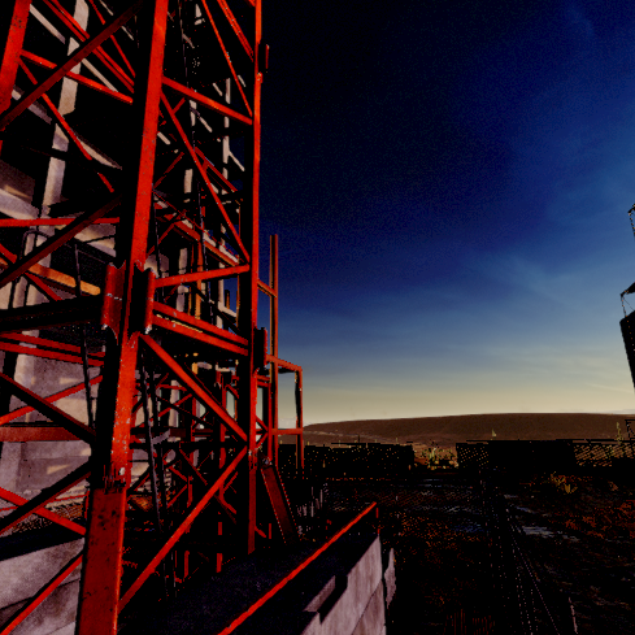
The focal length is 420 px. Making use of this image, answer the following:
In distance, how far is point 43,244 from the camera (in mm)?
4124

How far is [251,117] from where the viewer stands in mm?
6678

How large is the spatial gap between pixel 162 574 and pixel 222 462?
4582mm

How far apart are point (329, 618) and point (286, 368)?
2297cm

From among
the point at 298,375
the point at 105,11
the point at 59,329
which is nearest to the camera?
the point at 59,329

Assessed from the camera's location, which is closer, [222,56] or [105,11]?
[222,56]

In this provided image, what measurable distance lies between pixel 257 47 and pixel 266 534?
10.3m

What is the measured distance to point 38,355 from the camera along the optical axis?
521 centimetres

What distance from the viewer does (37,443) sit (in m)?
14.0

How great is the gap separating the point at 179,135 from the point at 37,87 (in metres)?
1.85

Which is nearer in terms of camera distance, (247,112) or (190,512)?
(190,512)

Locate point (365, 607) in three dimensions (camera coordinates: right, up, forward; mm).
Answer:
(511, -3140, 4513)

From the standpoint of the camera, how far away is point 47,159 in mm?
15630

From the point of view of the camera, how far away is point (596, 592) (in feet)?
31.8

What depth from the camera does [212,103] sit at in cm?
548

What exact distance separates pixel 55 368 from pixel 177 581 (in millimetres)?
13402

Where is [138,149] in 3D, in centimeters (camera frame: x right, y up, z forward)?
(-173, 161, 396)

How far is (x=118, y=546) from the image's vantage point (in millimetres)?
2787

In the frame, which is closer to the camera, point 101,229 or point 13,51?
point 13,51

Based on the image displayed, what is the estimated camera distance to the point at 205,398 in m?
4.59

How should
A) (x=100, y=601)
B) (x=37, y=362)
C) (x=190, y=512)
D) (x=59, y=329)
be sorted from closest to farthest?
(x=100, y=601)
(x=190, y=512)
(x=59, y=329)
(x=37, y=362)

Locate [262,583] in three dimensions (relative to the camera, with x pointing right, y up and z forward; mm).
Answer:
(-517, -2481, 3864)

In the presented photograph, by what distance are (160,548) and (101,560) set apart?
3.56 feet
